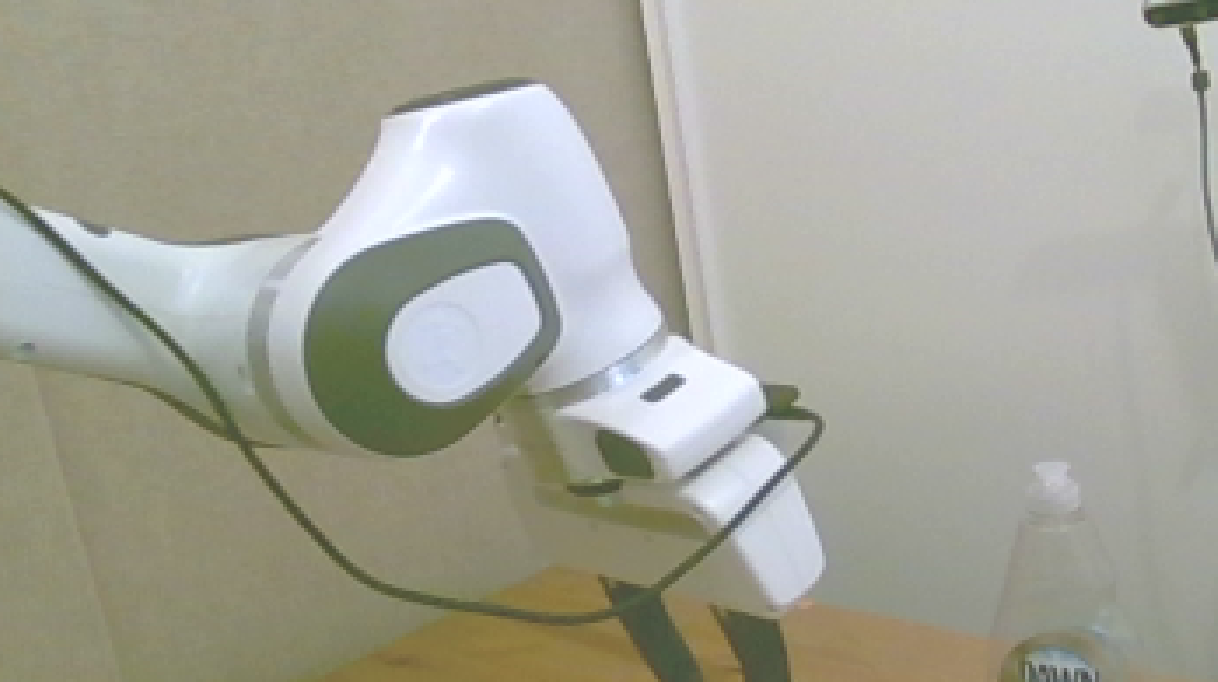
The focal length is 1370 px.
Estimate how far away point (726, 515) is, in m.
0.586
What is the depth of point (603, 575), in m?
0.722
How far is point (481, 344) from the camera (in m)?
0.544
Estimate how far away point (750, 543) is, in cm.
59.2
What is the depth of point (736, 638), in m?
0.656
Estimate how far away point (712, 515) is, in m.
0.585
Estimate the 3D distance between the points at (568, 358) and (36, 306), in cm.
20.9
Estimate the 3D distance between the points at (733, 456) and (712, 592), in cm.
7.4
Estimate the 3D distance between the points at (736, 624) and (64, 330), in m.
0.313
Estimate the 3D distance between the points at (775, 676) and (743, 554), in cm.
10.7
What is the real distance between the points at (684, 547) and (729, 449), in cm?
5.8
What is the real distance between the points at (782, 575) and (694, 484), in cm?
5.7
